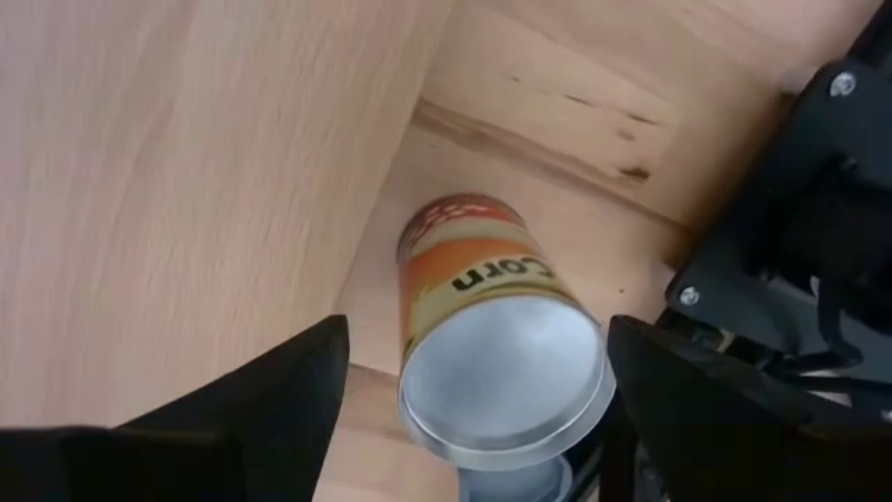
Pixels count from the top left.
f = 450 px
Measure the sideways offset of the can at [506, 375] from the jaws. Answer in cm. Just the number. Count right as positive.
+0.8
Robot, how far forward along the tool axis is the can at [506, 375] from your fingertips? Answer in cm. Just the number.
1.6
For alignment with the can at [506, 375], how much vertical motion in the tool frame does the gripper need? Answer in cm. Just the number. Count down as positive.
+2.4
